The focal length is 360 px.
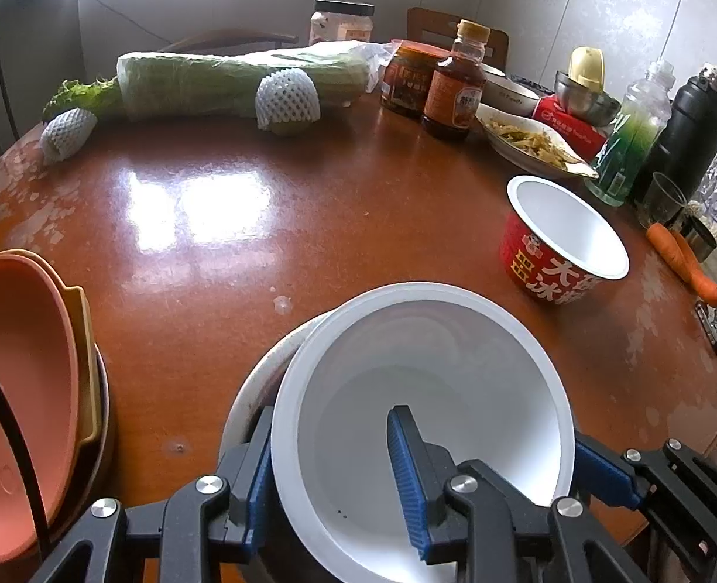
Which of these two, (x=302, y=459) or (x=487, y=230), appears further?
(x=487, y=230)

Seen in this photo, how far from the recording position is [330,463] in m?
0.125

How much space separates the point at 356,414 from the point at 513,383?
6.5cm

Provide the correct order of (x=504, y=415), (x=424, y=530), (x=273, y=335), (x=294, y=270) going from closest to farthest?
(x=424, y=530) → (x=504, y=415) → (x=273, y=335) → (x=294, y=270)

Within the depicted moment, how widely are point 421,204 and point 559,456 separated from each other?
8.97 inches

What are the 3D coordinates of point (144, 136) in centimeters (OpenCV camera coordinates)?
(-22.6, -17.3, 31.3)

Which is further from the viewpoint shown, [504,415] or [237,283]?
[237,283]

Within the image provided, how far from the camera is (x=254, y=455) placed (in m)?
0.087

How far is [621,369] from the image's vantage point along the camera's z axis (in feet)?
0.708

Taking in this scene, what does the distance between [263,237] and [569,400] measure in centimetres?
22.6

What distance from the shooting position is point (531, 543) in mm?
61

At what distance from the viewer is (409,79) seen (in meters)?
0.395

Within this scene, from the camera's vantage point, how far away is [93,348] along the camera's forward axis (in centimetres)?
12.7

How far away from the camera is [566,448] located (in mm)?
107

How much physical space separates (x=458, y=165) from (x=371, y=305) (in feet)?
0.953

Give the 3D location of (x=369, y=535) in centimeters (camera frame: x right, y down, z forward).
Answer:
(0.5, 8.8, 10.8)

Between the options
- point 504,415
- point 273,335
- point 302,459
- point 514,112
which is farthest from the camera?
point 514,112

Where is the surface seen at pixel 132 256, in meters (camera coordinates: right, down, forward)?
(-0.149, -0.026, 0.205)

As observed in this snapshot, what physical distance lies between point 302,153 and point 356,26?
311 mm

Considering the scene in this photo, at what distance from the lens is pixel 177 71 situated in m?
0.288

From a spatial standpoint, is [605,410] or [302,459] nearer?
[302,459]

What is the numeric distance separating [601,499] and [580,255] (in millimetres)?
219

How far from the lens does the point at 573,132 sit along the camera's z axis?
44.0 cm
